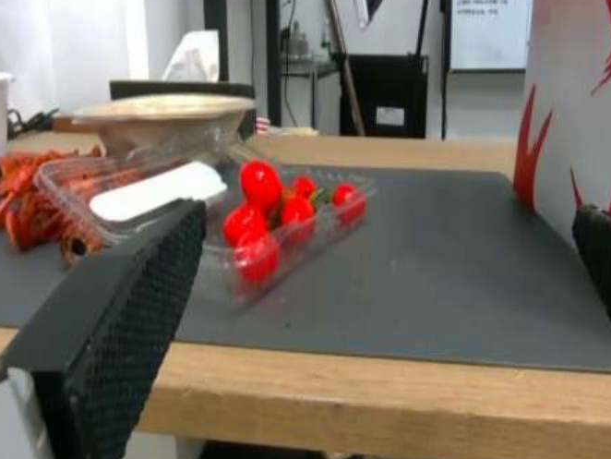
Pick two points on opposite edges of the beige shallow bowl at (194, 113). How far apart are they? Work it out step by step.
Real span ~ 19.3 cm
Endpoints: (97, 130), (253, 103)
Span in pixels = sqrt((253 - 97)**2 + (130 - 103)**2) = 158 px
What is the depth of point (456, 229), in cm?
41.2
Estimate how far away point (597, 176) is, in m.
0.31
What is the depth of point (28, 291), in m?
0.30
